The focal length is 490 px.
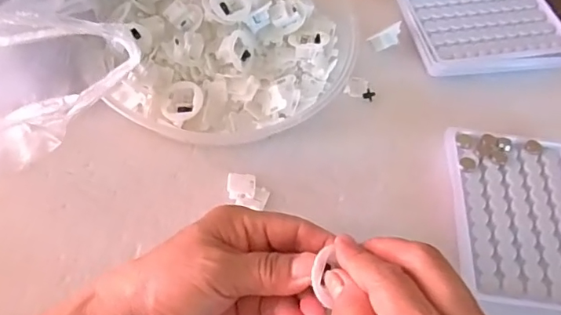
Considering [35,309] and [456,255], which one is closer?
[35,309]

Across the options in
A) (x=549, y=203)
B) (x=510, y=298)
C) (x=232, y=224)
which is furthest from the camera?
(x=549, y=203)

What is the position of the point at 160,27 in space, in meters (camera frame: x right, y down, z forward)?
(-0.097, -0.105, 0.382)

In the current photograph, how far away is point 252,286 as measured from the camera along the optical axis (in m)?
0.27

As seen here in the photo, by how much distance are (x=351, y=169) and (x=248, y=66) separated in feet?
0.37

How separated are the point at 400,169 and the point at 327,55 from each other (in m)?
0.11

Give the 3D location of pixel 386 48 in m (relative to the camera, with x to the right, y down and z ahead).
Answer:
(0.092, -0.096, 0.437)

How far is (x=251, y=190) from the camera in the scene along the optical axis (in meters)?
0.36

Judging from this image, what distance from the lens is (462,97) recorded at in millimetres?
414

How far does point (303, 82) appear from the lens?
1.341 feet

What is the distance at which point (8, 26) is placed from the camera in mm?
239

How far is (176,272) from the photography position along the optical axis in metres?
0.26

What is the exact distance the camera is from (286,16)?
39.7 cm

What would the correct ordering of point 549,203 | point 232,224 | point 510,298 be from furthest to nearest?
point 549,203, point 510,298, point 232,224

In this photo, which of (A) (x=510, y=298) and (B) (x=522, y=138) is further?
(B) (x=522, y=138)

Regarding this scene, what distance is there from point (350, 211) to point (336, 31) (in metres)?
0.15

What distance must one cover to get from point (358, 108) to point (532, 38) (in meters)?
0.17

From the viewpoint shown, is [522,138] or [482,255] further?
[522,138]

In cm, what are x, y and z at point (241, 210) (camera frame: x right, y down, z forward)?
(-2.3, 3.1, 29.0)

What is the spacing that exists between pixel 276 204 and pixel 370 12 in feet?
0.72

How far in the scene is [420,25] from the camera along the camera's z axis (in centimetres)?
44.2

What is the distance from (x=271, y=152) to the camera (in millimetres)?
382

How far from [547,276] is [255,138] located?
0.22m
